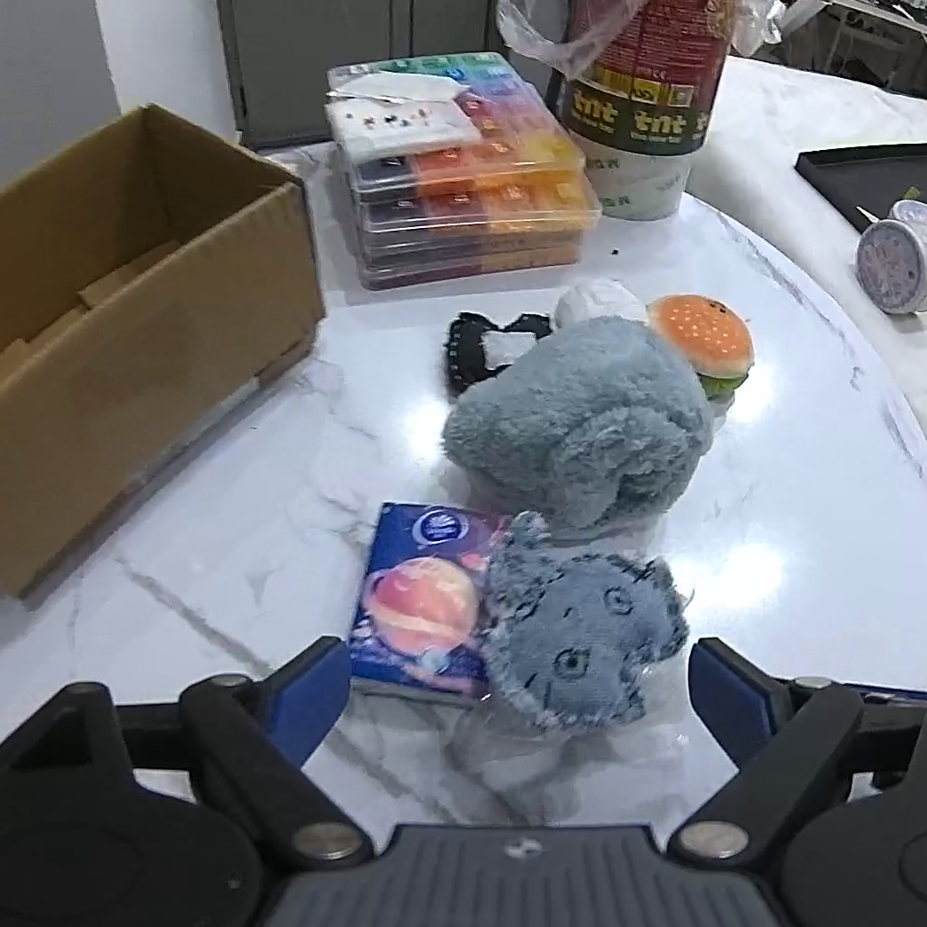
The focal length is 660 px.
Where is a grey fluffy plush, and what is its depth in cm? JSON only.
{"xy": [594, 432], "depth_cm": 21.5}
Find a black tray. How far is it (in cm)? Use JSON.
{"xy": [850, 176], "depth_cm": 95.9}
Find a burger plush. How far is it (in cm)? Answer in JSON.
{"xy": [703, 328], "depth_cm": 30.6}
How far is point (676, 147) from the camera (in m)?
0.361
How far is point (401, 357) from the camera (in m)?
0.321
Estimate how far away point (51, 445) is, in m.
0.199
